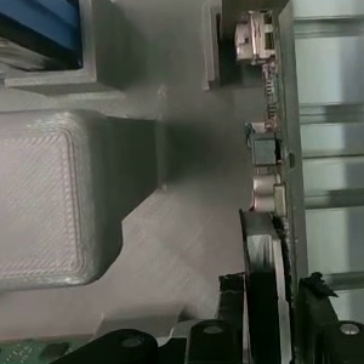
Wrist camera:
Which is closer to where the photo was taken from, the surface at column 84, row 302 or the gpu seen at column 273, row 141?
gpu seen at column 273, row 141
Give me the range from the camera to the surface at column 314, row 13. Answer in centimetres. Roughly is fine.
21
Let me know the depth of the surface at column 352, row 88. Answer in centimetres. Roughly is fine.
21
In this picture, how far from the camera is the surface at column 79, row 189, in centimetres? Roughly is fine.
8
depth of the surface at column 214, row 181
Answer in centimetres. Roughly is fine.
22
